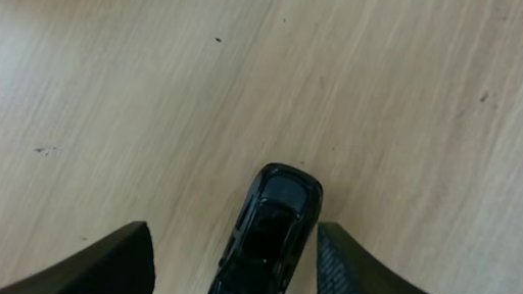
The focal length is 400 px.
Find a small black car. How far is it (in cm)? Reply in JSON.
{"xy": [262, 256], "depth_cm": 14.6}
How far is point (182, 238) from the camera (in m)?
0.168
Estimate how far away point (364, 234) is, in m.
0.159
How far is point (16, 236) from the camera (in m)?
0.177
